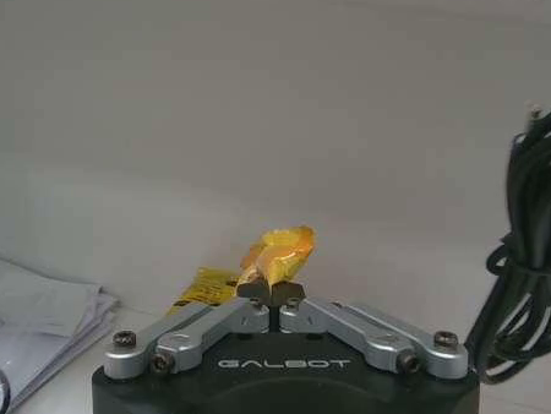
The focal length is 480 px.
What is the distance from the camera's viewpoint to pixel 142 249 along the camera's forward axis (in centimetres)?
52.4

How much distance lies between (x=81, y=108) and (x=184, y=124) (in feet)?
0.374

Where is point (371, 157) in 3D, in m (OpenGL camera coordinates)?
(0.091, 0.048, -0.461)

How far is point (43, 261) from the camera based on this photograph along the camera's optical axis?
1.787 feet

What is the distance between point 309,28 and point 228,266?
9.92 inches

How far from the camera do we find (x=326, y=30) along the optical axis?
43.1 cm

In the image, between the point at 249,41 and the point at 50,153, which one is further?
the point at 50,153

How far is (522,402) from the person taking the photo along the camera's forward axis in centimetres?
49.9

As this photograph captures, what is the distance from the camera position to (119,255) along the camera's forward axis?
0.529m

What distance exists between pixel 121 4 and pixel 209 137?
15.6cm

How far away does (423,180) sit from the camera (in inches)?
18.09

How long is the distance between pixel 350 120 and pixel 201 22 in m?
0.170

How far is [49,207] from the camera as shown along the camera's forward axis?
52.6 cm

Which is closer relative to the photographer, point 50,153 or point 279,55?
point 279,55

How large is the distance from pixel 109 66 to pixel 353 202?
281mm

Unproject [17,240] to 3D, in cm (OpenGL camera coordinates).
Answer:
(-30.2, -4.0, -54.4)

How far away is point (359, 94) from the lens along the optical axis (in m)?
0.445

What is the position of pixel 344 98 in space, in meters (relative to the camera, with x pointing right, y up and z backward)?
(0.064, 0.102, -0.448)

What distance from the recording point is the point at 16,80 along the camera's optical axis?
0.489 m

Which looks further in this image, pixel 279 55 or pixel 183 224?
pixel 183 224

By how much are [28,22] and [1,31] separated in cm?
3.4
